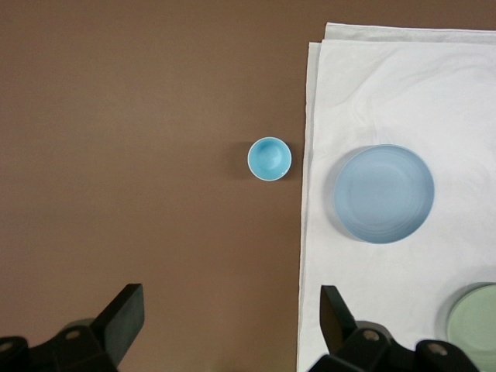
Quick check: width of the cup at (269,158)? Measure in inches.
About 3.3 inches across.
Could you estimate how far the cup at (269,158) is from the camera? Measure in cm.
59.4 centimeters, roughly.
